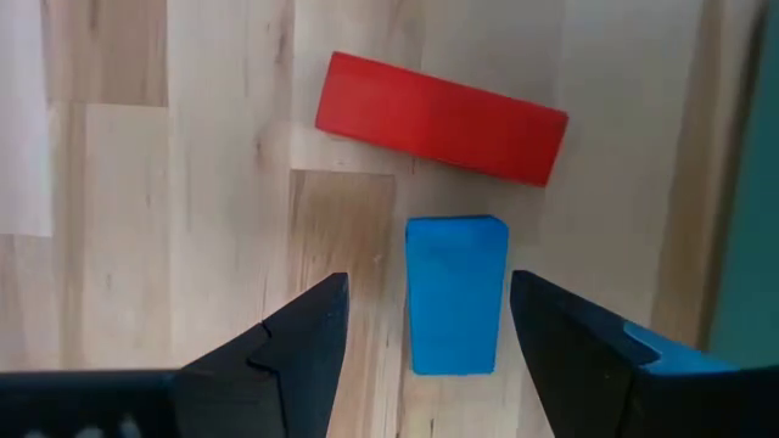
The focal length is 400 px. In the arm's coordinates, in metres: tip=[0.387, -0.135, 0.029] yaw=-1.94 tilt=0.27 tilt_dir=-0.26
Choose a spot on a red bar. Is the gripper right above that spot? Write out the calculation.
Red bar: at (441, 118)
Where the gripper would land: (431, 276)
Offset right in the picture: about 0.003 m
Offset up in the picture: about 0.048 m
Picture right, in the arm's axes = (cos(yaw), sin(yaw)) = (cos(-1.94), sin(-1.94)) = (-0.361, -0.933)
Picture up, in the arm's axes = (-sin(yaw), cos(yaw)) = (0.933, -0.361)
Move = offset right * picture right + offset up * picture up = 0.003 * (-0.361, -0.933) + 0.048 * (0.933, -0.361) = (0.044, -0.020) m
Target = tip + move = (0.387, -0.135) + (0.044, -0.020) = (0.431, -0.155) m
Length of the move = sqrt(0.044^2 + (-0.020)^2) = 0.048 m
Lined up (within 0.02 m)? 0.048 >= 0.02, so no
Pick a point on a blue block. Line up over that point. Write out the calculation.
Blue block: at (457, 309)
Where the gripper would land: (431, 276)
Offset right in the picture: about 0.009 m
Offset up in the picture: about -0.012 m
Picture right, in the arm's axes = (cos(yaw), sin(yaw)) = (cos(-1.94), sin(-1.94)) = (-0.361, -0.933)
Picture up, in the arm's axes = (-sin(yaw), cos(yaw)) = (0.933, -0.361)
Move = offset right * picture right + offset up * picture up = 0.009 * (-0.361, -0.933) + (-0.012) * (0.933, -0.361) = (-0.014, -0.004) m
Target = tip + move = (0.387, -0.135) + (-0.014, -0.004) = (0.373, -0.139) m
Length of the move = sqrt((-0.014)^2 + (-0.004)^2) = 0.015 m
Lined up already (within 0.02 m)? 0.015 < 0.02, so yes
